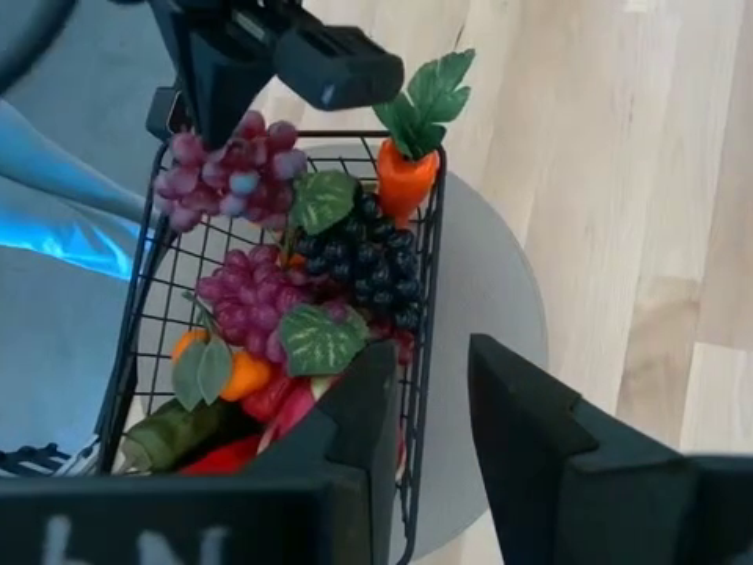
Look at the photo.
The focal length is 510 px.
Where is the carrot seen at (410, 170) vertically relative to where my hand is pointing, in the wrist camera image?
Up by 8mm
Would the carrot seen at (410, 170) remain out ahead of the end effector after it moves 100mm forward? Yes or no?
Yes
